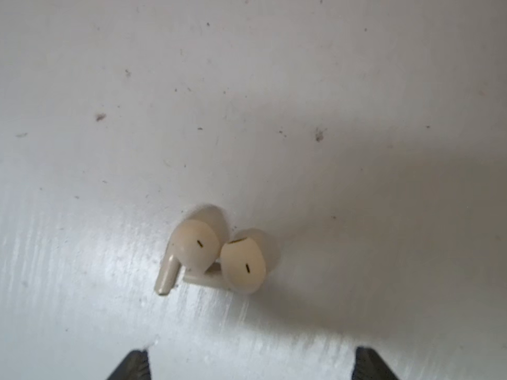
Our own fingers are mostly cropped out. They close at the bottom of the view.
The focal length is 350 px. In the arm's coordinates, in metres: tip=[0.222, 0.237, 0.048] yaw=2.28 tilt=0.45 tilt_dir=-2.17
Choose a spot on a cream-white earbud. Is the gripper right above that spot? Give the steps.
Cream-white earbud: at (198, 236)
Going straight down, the gripper lands at: (259, 311)
Error right in the picture ≈ -0.019 m
Error up in the picture ≈ 0.028 m
Picture right, in the arm's axes = (cos(yaw), sin(yaw)) = (cos(2.28), sin(2.28)) = (-0.651, 0.759)
Picture up, in the arm's axes = (-sin(yaw), cos(yaw)) = (-0.759, -0.651)
Move = error right × picture right + error up × picture up = -0.019 × (-0.651, 0.759) + 0.028 × (-0.759, -0.651) = (-0.009, -0.033) m
Target = tip + move = (0.222, 0.237) + (-0.009, -0.033) = (0.213, 0.204) m
Distance to move = √((-0.009)² + (-0.033)²) = 0.034 m
Lined up (within 0.02 m)? 0.034 ≥ 0.02, so no
